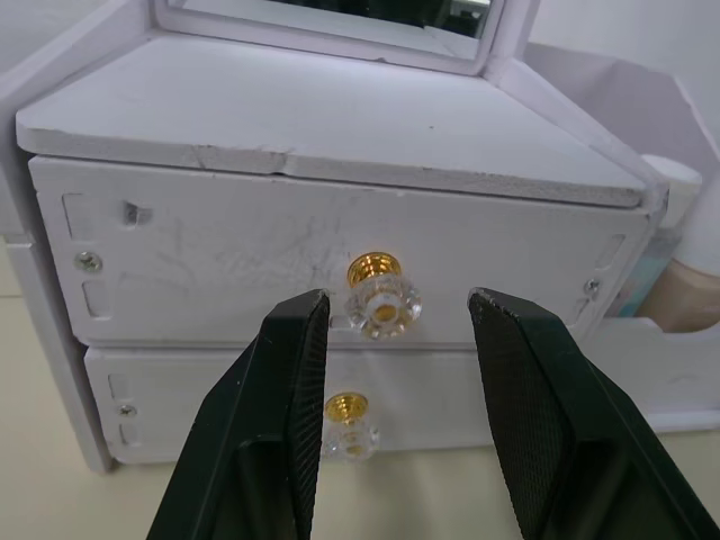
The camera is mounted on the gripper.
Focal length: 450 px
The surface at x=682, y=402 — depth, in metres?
The surface at x=682, y=402 sits about 0.19 m away.

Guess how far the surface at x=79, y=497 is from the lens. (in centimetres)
I'd estimate 14 cm.

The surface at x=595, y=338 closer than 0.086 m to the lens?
no

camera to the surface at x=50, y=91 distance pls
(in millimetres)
That's 104 mm.

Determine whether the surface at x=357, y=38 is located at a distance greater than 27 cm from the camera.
no

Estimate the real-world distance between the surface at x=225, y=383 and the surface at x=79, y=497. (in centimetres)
That's roughly 12 cm.

